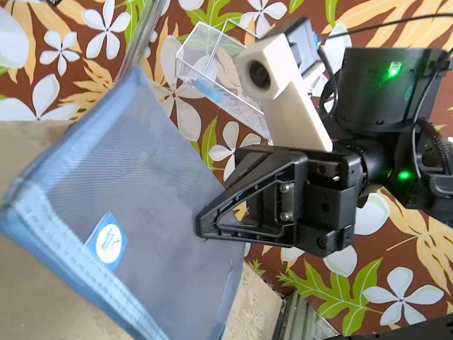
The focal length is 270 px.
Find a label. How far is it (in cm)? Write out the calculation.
Position in the image: (106, 243)
Edge pixels: (97, 257), (121, 229)
Size in the image = sqrt((121 - 97)^2 + (257 - 229)^2) = 37 px
True size ≈ 1.7 cm
Distance from the camera = focal length * true size / size in the image = 270 * 1.7 / 37 = 12.4 cm
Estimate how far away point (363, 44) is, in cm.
54.1
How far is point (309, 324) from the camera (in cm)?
66.9
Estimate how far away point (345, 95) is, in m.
0.224
